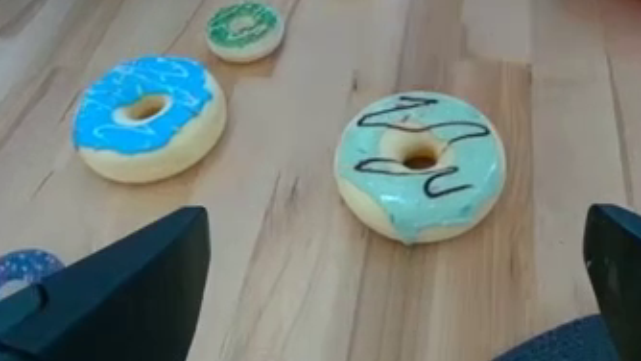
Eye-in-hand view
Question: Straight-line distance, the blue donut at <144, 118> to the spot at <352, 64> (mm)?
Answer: 131 mm.

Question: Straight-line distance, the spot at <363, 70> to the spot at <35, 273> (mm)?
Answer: 216 mm.

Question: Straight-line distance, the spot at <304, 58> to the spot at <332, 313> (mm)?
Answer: 181 mm.

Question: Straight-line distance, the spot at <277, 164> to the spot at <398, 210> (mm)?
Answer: 88 mm.

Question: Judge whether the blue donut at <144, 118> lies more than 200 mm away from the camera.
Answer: Yep.

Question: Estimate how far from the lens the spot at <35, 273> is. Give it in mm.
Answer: 303 mm.

